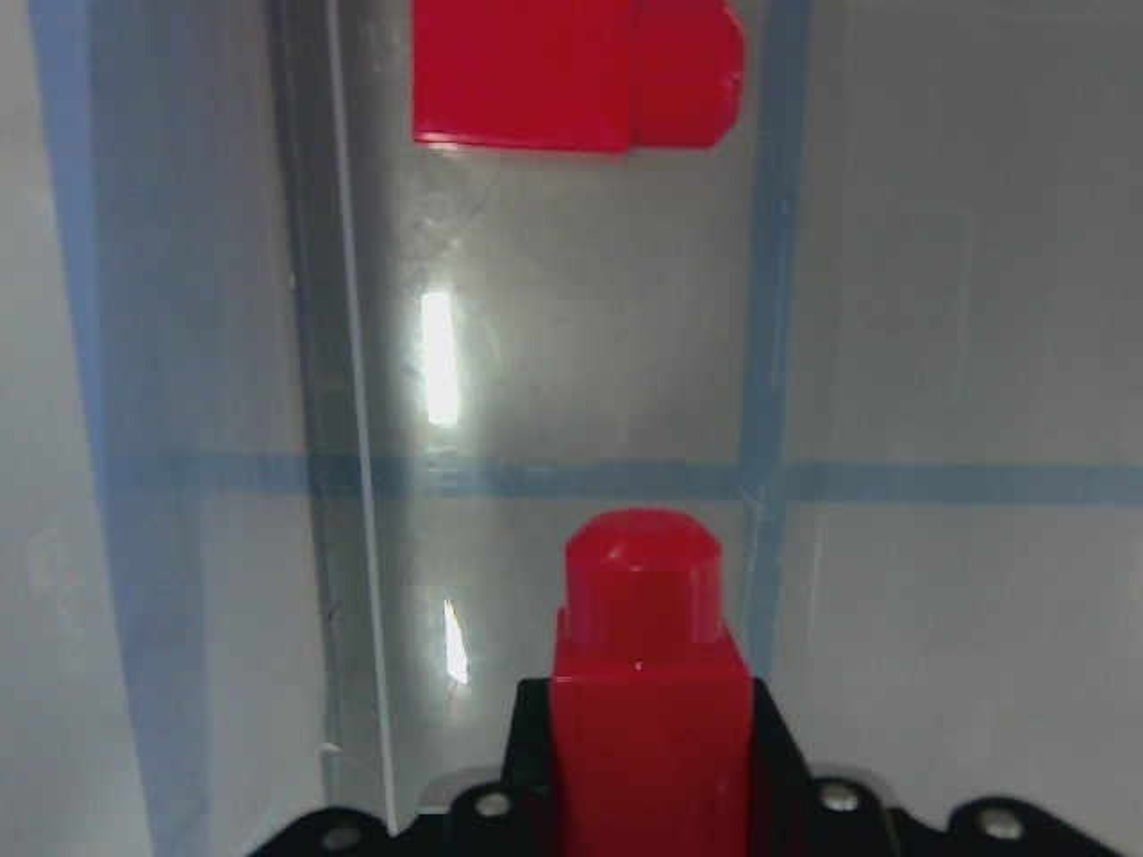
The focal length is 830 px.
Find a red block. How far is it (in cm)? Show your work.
Pixel: (652, 713)
Endpoints: (552, 683), (750, 683)
Size in the image = 750 - 552 = 198 px
True size ≈ 3.1 cm
Depth = focal length · true size / size in the image = 830 · 3.1 / 198 = 13.0 cm
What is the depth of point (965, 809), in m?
0.108
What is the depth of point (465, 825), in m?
0.108
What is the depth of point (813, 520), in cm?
19.6
